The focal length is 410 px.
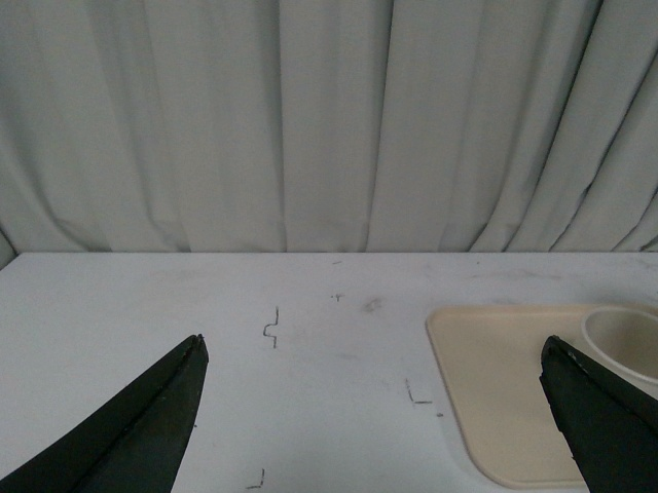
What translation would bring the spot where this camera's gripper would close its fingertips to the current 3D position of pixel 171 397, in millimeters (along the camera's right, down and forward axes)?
(-40, 8, -20)

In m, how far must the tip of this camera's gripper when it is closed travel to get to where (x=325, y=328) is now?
0.39

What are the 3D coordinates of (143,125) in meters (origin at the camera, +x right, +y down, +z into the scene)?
(-0.227, -0.155, 0.499)

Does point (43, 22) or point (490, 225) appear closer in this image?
point (43, 22)

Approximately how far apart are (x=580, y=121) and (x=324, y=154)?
319 mm

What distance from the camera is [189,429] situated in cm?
9.2

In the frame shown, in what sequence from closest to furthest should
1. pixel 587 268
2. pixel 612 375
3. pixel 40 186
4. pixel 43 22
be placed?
pixel 612 375, pixel 43 22, pixel 40 186, pixel 587 268

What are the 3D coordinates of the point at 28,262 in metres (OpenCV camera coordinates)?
(-0.441, 0.015, 0.597)

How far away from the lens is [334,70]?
18.05 inches

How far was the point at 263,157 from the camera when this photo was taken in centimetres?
52.4

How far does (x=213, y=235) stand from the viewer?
0.60 m

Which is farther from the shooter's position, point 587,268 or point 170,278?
point 587,268

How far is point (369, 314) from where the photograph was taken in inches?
19.95

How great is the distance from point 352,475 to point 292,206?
34.6cm

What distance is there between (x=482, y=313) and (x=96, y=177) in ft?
1.71

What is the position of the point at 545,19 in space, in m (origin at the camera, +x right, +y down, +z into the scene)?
(0.237, -0.255, 0.444)

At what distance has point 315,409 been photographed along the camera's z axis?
0.39 meters

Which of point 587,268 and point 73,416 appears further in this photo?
point 587,268

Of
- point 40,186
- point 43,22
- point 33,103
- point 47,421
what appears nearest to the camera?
point 47,421

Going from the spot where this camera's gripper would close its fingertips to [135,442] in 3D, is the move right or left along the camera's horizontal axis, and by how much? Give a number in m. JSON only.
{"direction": "left", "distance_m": 0.042}

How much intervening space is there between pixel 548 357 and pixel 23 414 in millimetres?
453

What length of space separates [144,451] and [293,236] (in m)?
0.53

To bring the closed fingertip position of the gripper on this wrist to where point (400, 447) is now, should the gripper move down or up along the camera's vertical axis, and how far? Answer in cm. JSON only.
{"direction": "down", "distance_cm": 14.7}

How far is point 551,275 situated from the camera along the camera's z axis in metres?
0.59

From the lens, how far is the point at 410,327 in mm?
489

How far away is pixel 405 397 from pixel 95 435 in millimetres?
367

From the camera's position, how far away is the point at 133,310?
1.659ft
